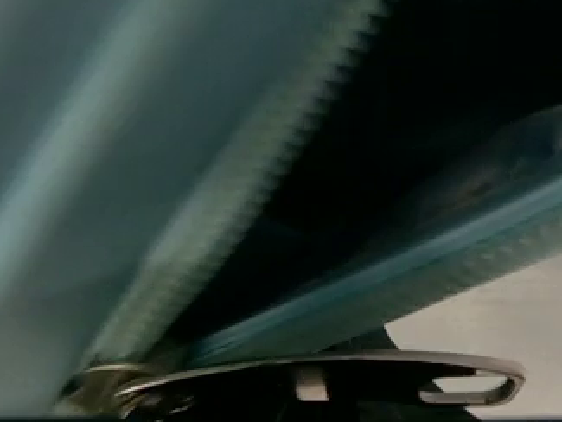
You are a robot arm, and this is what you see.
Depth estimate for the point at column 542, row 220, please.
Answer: 8.1 centimetres
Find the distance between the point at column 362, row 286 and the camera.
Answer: 9.5 centimetres
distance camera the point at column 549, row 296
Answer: 17.5 centimetres
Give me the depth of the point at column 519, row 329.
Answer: 18.1 centimetres
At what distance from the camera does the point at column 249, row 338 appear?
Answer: 10.4 centimetres
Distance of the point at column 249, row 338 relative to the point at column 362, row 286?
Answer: 2.0 centimetres
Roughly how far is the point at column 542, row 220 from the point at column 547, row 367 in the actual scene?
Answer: 11.4 centimetres
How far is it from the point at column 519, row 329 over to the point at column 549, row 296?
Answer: 1.3 centimetres
